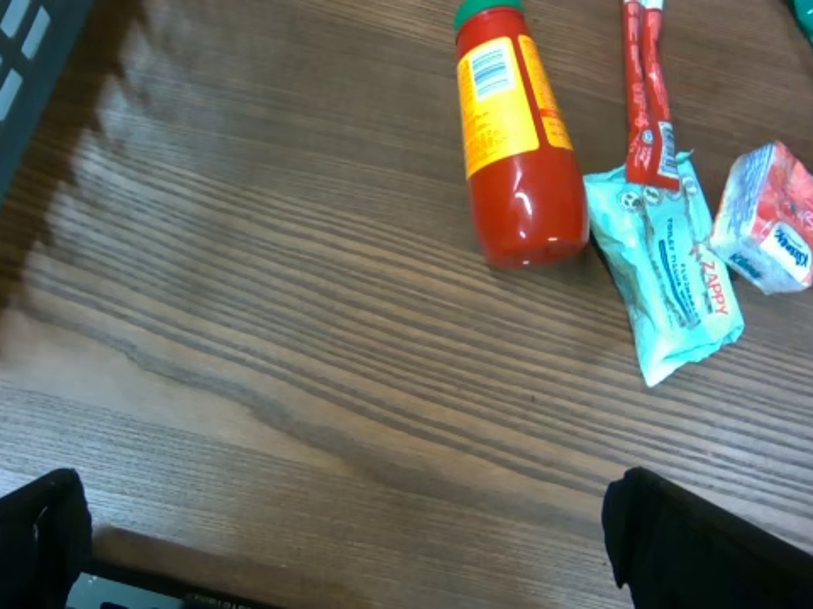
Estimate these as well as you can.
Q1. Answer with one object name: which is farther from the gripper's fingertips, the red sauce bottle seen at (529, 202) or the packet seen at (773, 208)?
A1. the packet

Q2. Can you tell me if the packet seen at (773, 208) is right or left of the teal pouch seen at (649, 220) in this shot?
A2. right

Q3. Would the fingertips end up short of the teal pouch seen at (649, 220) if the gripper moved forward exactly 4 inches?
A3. yes

